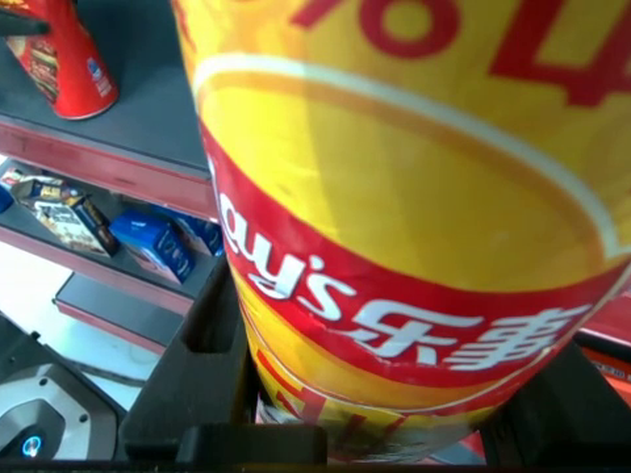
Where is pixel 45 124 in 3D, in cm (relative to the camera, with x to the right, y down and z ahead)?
(-26.0, -10.9, 42.3)

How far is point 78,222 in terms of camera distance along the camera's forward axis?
0.764 meters

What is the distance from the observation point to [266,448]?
0.068m

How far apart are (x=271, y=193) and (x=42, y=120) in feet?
1.554

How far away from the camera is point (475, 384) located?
0.064 meters

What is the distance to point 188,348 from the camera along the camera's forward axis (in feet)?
0.281

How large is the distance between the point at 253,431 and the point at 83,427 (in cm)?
39.4

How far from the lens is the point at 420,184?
0.040m

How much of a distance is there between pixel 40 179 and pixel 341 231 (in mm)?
919

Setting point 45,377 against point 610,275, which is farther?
point 45,377

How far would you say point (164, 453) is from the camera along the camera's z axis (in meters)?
0.069

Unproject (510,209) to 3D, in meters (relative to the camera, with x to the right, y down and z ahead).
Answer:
(0.018, -0.003, 0.040)

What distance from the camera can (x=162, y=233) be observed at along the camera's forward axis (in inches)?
26.70

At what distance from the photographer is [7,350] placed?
1.457ft

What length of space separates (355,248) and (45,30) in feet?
1.386

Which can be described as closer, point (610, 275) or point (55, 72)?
point (610, 275)

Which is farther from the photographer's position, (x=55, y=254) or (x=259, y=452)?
(x=55, y=254)
